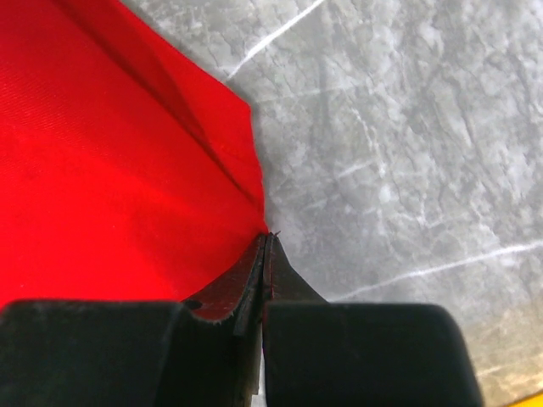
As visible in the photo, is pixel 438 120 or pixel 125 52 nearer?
pixel 125 52

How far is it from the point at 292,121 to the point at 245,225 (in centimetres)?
5.1

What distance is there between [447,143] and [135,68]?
0.435ft

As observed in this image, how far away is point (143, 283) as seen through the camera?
16.8cm

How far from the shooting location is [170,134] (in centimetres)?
13.1

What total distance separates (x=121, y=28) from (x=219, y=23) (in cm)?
3.3

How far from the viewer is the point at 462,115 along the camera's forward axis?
5.63 inches

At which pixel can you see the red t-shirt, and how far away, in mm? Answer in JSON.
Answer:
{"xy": [102, 169], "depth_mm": 134}

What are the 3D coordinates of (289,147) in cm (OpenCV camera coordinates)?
(0.5, -2.3, 14.0)

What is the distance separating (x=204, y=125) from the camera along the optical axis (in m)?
0.130

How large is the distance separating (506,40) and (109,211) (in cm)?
17.8

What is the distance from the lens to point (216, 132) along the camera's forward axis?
0.433 ft

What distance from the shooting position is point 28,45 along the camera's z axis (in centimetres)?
11.0

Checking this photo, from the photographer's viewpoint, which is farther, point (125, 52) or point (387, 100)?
point (387, 100)

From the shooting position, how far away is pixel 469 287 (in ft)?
0.646

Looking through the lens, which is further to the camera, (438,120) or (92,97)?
(438,120)

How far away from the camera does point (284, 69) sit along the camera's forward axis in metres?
0.125

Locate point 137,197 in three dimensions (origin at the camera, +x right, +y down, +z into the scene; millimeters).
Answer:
(-60, -2, 142)
